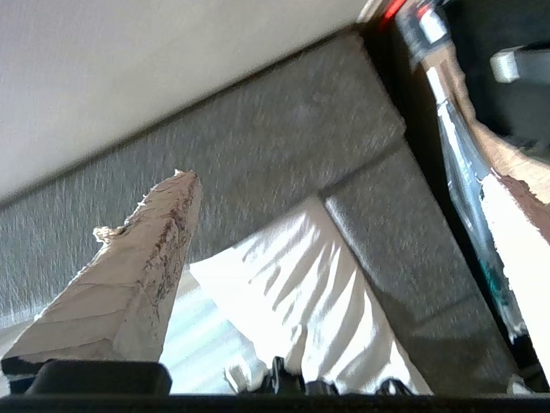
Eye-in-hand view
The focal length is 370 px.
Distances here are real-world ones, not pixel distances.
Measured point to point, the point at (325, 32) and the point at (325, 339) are 616 mm apart.
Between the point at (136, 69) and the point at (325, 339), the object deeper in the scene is the point at (325, 339).
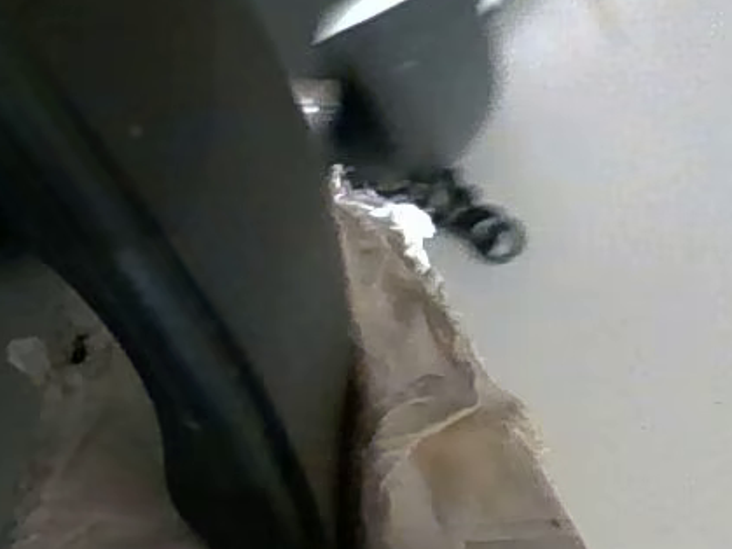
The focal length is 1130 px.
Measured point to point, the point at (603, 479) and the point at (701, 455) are 29 mm apart.
